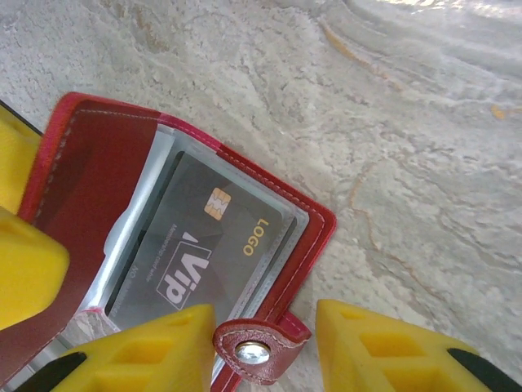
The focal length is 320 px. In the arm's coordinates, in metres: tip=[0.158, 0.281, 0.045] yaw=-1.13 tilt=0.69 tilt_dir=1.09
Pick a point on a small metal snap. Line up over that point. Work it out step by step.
Small metal snap: pixel (253, 353)
Going straight down, the gripper lands at: (265, 317)
Error right in the image ≈ -0.002 m
Error up in the image ≈ -0.009 m
Image right, in the arm's axes = (cos(yaw), sin(yaw)) = (cos(-1.13), sin(-1.13)) = (0.427, -0.904)
Image up, in the arm's axes = (-sin(yaw), cos(yaw)) = (0.904, 0.427)
Move = error right * image right + error up * image up = -0.002 * (0.427, -0.904) + (-0.009) * (0.904, 0.427) = (-0.009, -0.002) m
Goal = tip + move = (0.158, 0.281) + (-0.009, -0.002) = (0.149, 0.279) m
Length of the move = sqrt((-0.009)^2 + (-0.002)^2) = 0.009 m
Lined up before the move (within 0.02 m)? 0.009 < 0.02, so yes
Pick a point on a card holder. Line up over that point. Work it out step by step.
Card holder: pixel (99, 139)
Going straight down, the gripper lands at: (265, 317)
Error right in the image ≈ -0.042 m
Error up in the image ≈ 0.053 m
Image right, in the arm's axes = (cos(yaw), sin(yaw)) = (cos(-1.13), sin(-1.13)) = (0.427, -0.904)
Image up, in the arm's axes = (-sin(yaw), cos(yaw)) = (0.904, 0.427)
Move = error right * image right + error up * image up = -0.042 * (0.427, -0.904) + 0.053 * (0.904, 0.427) = (0.030, 0.061) m
Goal = tip + move = (0.158, 0.281) + (0.030, 0.061) = (0.188, 0.342) m
Length of the move = sqrt(0.030^2 + 0.061^2) = 0.068 m
Lined up before the move (within 0.02 m)? 0.068 >= 0.02, so no
